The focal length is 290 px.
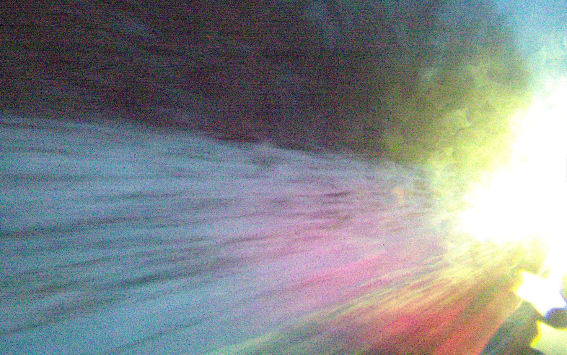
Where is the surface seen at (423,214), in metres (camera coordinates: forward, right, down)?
(8.10, 3.96, 1.08)

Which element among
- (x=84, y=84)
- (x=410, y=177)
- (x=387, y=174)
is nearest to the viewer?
(x=84, y=84)

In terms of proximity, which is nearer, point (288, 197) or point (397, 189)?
point (288, 197)

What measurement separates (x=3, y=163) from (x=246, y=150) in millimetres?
3961

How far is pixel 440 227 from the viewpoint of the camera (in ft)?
25.2

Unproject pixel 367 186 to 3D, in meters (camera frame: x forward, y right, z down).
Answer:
(7.58, 2.26, 0.32)

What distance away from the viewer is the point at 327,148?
900cm

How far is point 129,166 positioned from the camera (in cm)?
439

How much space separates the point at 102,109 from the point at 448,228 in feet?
27.4

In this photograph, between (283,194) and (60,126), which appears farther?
(283,194)

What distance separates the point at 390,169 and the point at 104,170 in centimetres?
841

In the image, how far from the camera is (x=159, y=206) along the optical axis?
13.2 ft

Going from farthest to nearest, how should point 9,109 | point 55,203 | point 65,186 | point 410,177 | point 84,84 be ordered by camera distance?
point 410,177 > point 84,84 > point 9,109 > point 65,186 > point 55,203

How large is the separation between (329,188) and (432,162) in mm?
9241

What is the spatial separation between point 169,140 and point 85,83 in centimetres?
160

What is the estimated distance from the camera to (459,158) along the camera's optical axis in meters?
18.0

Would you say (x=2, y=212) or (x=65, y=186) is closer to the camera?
(x=2, y=212)

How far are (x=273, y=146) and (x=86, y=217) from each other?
4.68 metres

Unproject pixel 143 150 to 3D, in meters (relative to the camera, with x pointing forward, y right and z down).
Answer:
(4.88, -2.27, -0.38)

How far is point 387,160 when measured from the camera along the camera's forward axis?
34.8ft

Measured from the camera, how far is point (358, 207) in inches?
264

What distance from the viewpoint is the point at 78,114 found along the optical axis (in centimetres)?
480

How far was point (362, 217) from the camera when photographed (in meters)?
6.47
